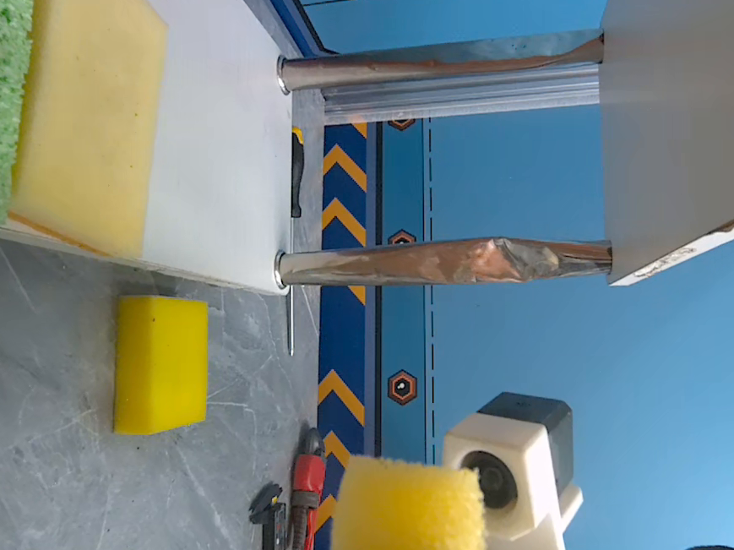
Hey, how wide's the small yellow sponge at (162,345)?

Measured across, the small yellow sponge at (162,345) comes to 2.5 in.

